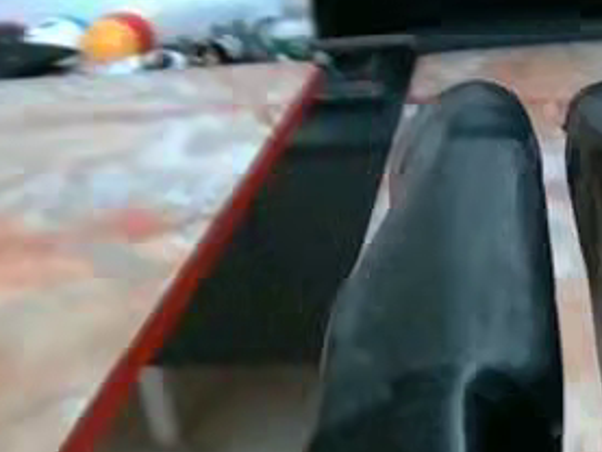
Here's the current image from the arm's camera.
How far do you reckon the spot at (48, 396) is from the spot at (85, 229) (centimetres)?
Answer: Around 17cm.
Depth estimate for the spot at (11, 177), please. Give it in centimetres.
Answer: Around 69cm.
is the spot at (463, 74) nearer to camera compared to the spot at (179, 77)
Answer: Yes.
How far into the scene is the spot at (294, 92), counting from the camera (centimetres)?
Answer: Around 85cm.
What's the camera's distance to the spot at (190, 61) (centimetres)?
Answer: Around 148cm.
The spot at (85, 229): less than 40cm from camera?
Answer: No.
